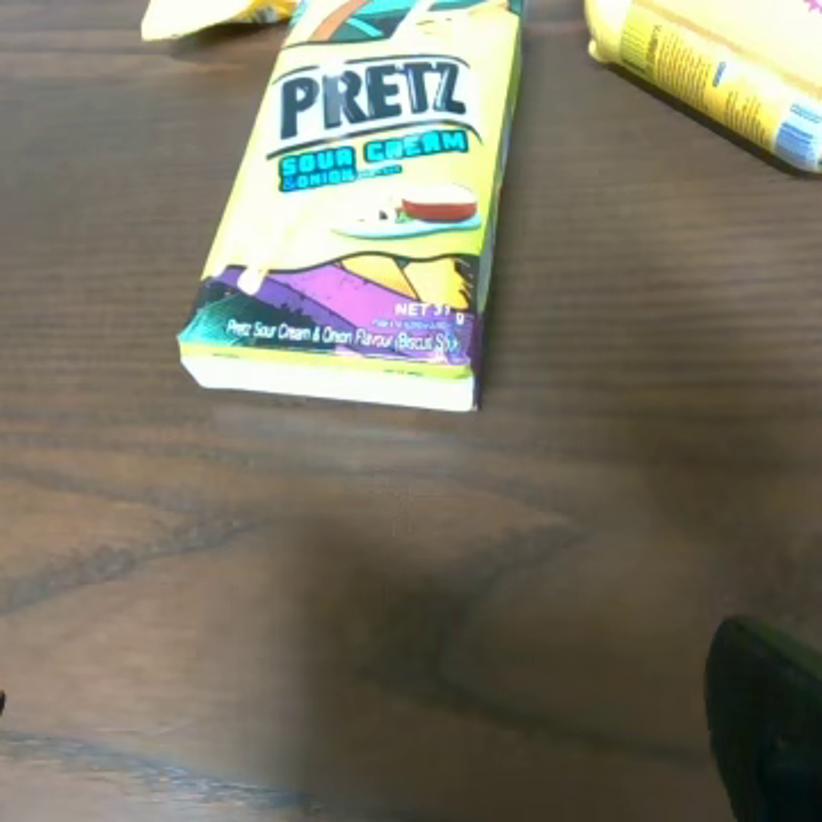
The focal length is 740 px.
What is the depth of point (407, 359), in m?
0.180
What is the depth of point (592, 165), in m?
0.232
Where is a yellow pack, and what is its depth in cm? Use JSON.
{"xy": [345, 281], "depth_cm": 18.9}
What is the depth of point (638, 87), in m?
0.245
